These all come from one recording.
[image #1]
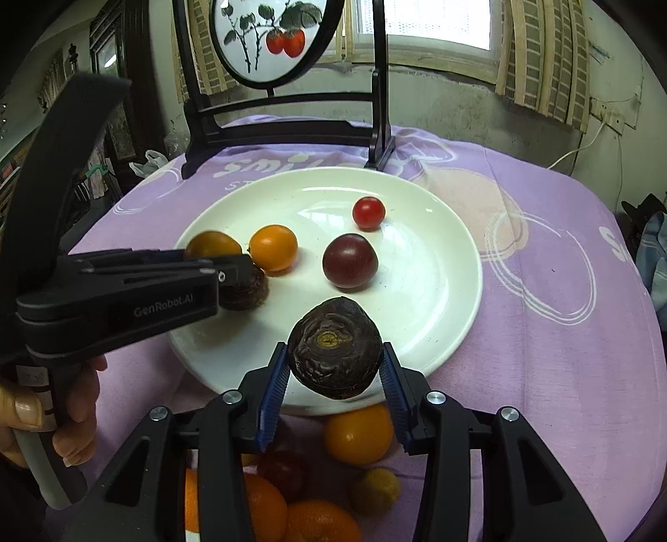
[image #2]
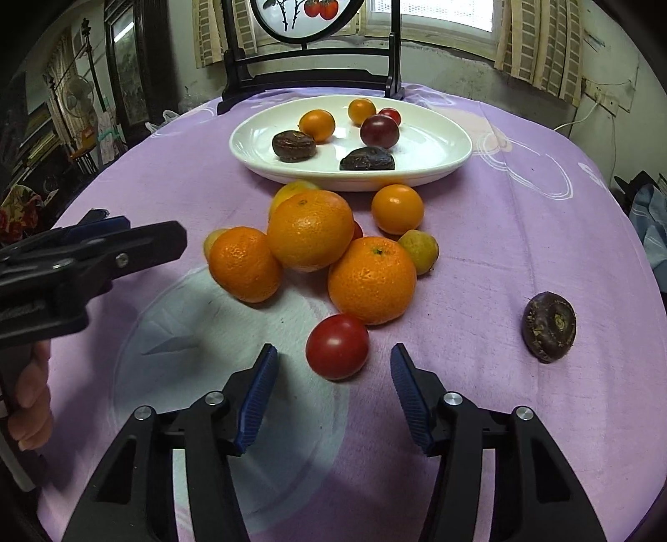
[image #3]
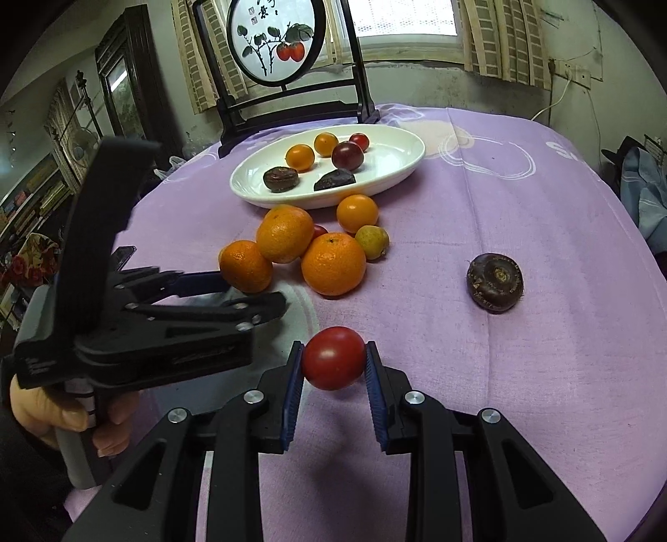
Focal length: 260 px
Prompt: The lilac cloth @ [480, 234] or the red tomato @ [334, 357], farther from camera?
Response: the lilac cloth

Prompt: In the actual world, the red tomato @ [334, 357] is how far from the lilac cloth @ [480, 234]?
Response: 7.0 inches

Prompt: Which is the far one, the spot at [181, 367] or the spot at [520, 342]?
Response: the spot at [520, 342]

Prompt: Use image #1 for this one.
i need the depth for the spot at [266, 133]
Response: 14.4 inches

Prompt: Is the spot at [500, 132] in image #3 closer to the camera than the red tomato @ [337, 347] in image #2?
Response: no

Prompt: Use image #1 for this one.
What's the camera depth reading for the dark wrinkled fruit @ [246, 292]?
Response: 6.9 inches

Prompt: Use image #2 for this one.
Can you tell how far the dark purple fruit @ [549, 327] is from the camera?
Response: 4.3 inches

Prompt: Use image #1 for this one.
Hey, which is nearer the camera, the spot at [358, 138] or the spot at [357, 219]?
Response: the spot at [357, 219]

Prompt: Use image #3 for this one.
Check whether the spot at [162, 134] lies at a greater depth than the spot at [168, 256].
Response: yes

